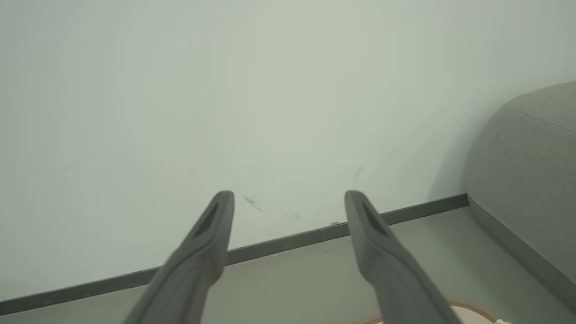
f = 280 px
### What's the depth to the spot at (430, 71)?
roughly 56.2 cm

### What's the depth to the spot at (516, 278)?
roughly 55.9 cm

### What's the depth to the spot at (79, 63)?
roughly 45.9 cm

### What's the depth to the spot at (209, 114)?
roughly 53.7 cm

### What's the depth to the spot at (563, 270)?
roughly 44.4 cm

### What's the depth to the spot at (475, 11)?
roughly 51.4 cm

